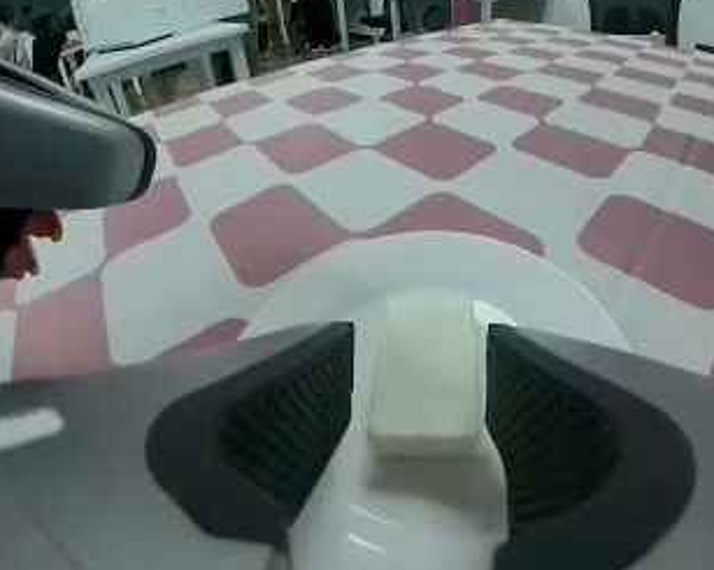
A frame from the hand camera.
The depth of the plate at column 545, row 285 is 146 mm.
The depth of pixel column 622, row 259 is 152 mm.
Relative to the camera, pixel column 675, row 175 is deeper than pixel column 508, row 312 by 34 mm.
